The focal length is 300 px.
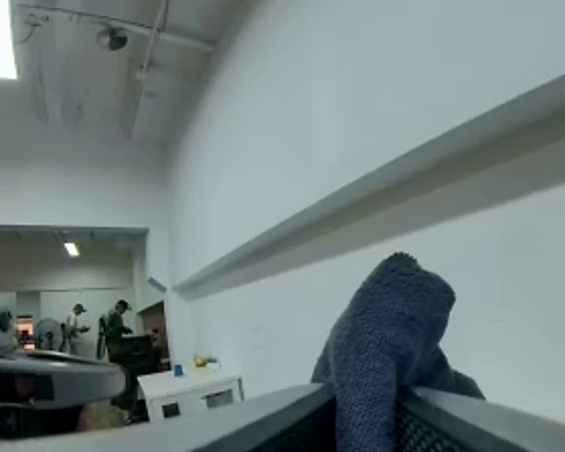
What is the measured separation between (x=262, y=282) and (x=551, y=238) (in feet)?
4.660

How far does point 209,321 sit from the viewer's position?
8.521ft

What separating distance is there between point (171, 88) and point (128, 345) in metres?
2.485

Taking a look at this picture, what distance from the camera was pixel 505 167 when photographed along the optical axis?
585 mm

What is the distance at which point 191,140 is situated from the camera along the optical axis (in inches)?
103.29

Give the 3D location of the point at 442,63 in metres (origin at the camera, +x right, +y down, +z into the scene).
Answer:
(0.342, -0.378, 0.582)

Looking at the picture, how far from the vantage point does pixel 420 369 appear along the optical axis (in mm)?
94

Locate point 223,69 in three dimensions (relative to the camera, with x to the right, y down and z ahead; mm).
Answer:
(-428, -1037, 2003)

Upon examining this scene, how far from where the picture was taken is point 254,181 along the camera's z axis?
4.657 ft

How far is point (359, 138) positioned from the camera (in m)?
0.816

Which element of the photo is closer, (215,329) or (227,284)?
(227,284)

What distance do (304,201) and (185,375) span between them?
186.3cm

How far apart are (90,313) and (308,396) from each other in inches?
247.41

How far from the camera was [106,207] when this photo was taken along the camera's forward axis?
10.903 feet

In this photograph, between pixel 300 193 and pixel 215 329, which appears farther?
pixel 215 329

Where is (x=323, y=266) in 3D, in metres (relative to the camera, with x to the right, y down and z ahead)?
(0.158, 0.162, 1.213)

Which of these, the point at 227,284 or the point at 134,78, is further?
the point at 134,78

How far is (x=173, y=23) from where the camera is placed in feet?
6.685

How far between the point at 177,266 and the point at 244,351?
1249 mm

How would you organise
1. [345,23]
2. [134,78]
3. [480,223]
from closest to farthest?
[480,223] → [345,23] → [134,78]

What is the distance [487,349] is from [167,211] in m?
3.425

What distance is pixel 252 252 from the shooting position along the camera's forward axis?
175.8 centimetres

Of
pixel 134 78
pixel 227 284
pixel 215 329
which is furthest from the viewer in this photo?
pixel 134 78
